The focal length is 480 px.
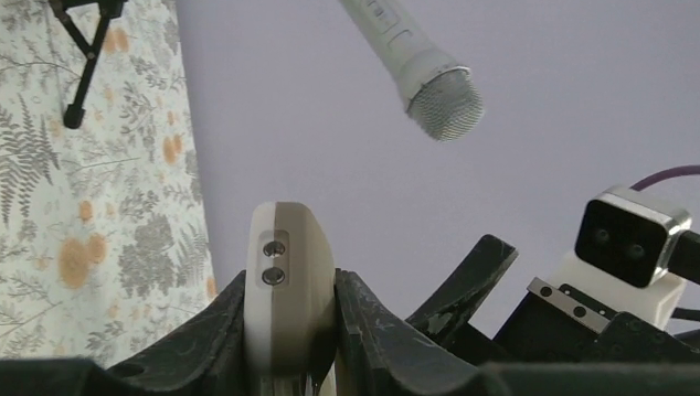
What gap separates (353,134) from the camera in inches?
30.99

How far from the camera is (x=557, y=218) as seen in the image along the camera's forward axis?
0.78 meters

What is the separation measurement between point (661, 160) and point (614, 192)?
1.954 ft

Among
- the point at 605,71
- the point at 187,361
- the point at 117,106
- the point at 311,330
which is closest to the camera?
the point at 187,361

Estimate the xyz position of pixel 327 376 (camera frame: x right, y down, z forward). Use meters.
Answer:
(-0.006, 0.045, 0.117)

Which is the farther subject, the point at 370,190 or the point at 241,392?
the point at 370,190

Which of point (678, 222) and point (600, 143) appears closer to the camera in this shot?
point (678, 222)

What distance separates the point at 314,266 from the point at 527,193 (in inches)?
28.65

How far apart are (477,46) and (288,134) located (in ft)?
1.07

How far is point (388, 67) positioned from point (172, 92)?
0.46 metres

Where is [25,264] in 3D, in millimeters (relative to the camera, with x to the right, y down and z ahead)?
(-250, 51, 342)

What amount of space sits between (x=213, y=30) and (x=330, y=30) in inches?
7.63

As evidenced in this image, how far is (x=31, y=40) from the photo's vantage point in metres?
0.39

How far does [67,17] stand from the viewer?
40.7 centimetres

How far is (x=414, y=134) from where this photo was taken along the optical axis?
2.571ft

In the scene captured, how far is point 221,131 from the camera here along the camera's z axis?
791 mm

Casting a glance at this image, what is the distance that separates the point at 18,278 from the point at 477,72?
677mm

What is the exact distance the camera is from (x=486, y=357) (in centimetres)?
26.6

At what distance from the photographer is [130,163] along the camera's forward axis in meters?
0.54

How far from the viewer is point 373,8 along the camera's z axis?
34.9 centimetres

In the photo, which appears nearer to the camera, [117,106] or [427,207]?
[117,106]

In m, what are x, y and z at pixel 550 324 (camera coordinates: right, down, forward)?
(0.111, 0.071, 0.270)

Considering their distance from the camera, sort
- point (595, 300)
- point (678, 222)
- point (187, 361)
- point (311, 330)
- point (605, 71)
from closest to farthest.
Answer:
1. point (187, 361)
2. point (311, 330)
3. point (678, 222)
4. point (595, 300)
5. point (605, 71)
